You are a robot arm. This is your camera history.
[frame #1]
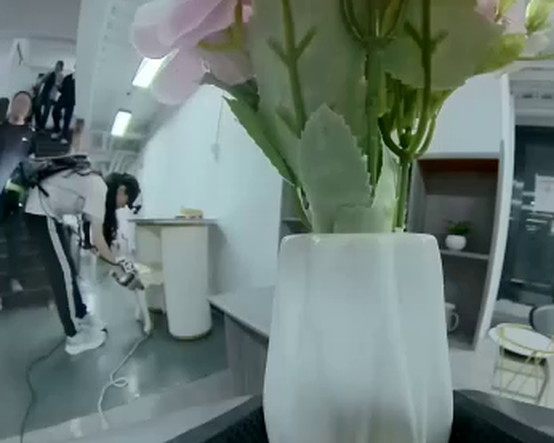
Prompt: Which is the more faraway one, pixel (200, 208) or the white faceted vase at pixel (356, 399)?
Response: pixel (200, 208)

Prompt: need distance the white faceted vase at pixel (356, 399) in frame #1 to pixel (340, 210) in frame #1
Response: approximately 5.4cm

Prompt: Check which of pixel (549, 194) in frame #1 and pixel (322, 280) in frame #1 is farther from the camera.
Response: pixel (549, 194) in frame #1

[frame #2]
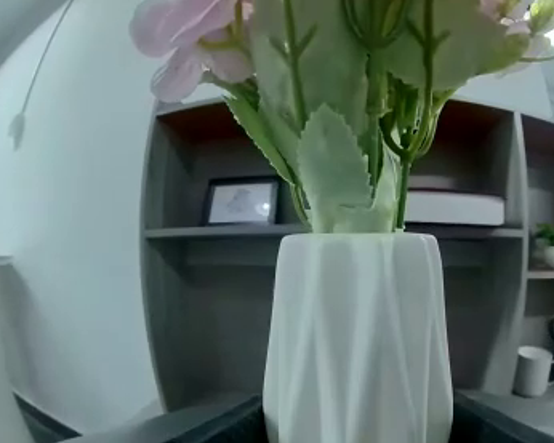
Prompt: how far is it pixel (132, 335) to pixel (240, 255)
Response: approximately 39.4cm

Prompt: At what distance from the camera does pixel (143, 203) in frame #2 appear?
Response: approximately 41.4cm

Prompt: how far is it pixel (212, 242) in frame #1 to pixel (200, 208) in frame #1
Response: approximately 35.9cm

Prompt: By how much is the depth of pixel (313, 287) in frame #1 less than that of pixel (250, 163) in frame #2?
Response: 44.9cm

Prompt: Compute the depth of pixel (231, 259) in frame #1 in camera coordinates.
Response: approximately 176.1cm

